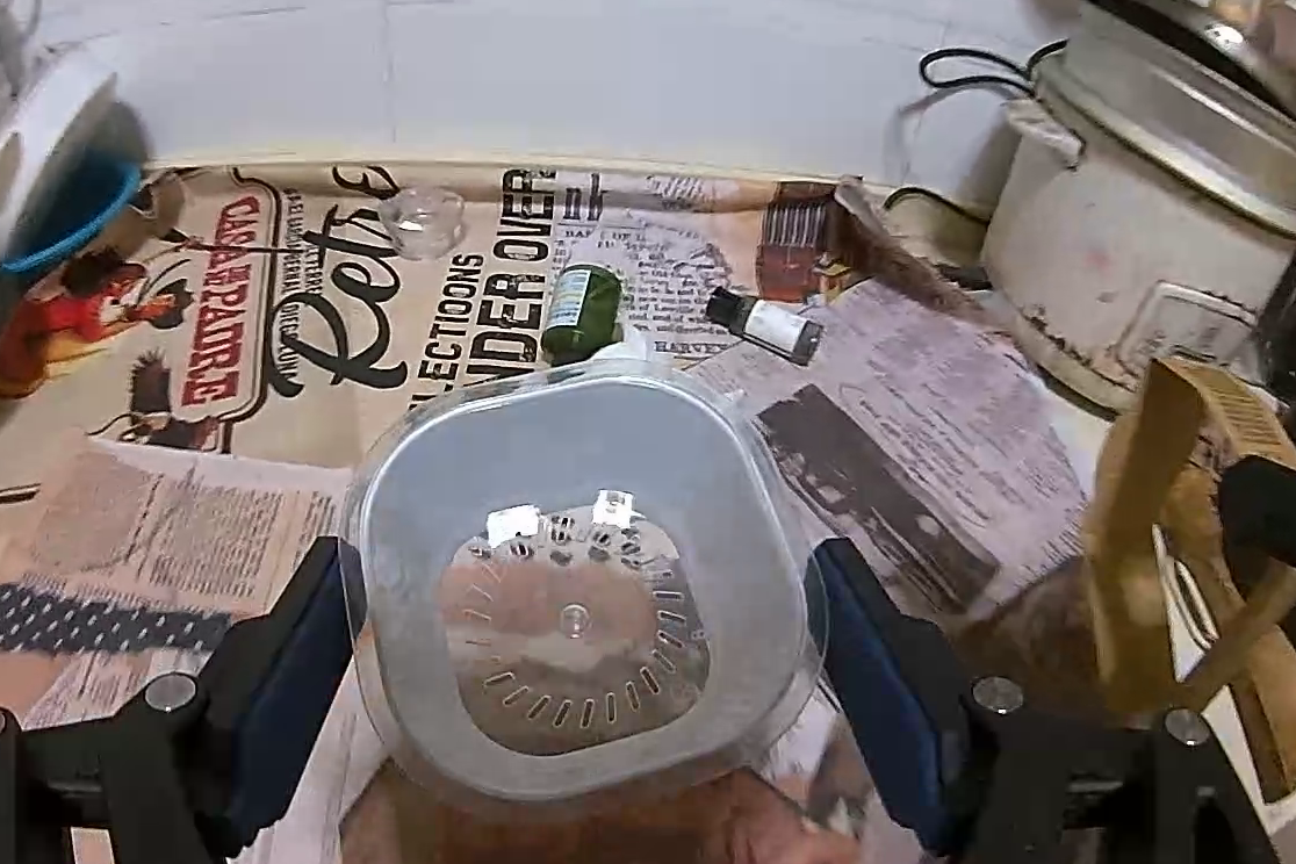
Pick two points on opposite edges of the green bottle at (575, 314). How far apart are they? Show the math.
Real span ≈ 4.1 cm
Opposite edges: (547, 313), (620, 317)
Span in the image = √((620 − 547)² + (317 − 313)²) = 73 px
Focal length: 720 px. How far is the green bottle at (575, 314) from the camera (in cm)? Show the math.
Distance = focal length × real span ÷ span in the image = 720 × 4.1 ÷ 73 = 40.4 cm
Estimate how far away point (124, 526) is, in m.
0.312
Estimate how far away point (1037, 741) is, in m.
0.059
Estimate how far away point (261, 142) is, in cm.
53.1
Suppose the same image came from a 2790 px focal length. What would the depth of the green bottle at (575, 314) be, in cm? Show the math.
Distance = focal length × real span ÷ span in the image = 2790 × 4.1 ÷ 73 = 156.7 cm
